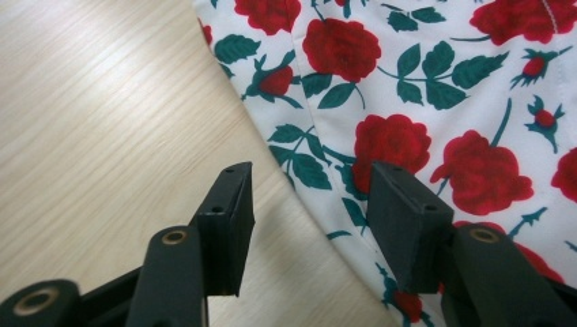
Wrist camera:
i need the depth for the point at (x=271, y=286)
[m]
0.109 m.
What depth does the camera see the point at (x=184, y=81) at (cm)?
15.9 cm.
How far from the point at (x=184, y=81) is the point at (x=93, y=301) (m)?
0.125 m.
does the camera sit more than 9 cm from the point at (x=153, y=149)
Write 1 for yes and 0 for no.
1
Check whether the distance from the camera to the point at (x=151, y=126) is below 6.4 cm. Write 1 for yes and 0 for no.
0
